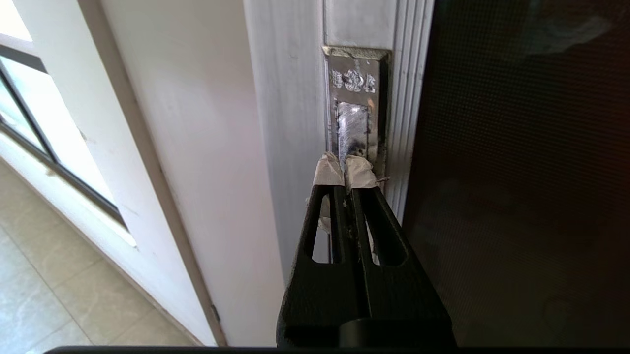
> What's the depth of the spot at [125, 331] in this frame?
Approximately 162.4cm.
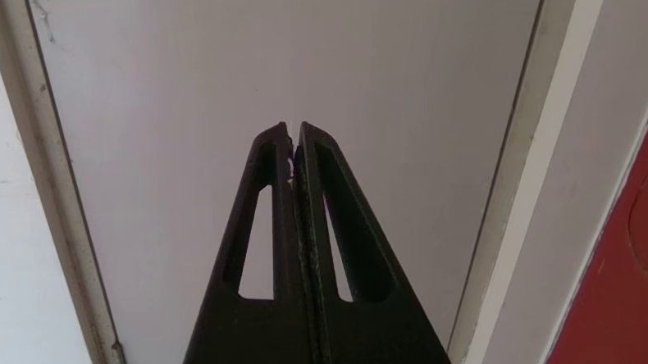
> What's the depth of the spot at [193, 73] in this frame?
Approximately 55.9cm.
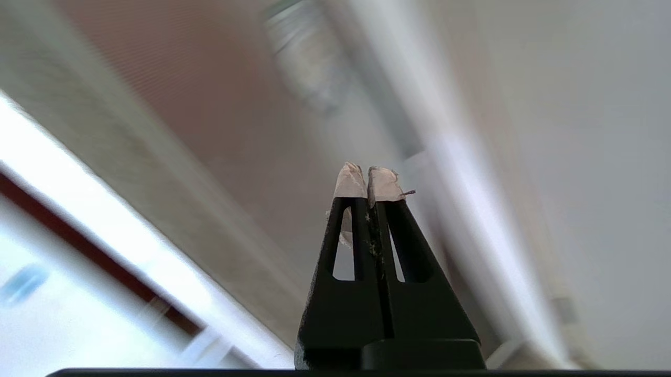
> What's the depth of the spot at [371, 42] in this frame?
Approximately 59.1cm.
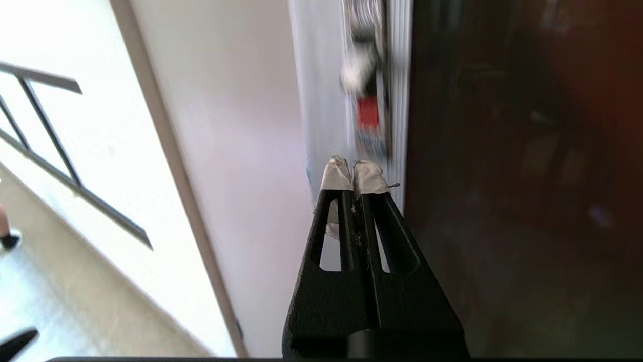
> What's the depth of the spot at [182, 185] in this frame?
Approximately 89.0cm.
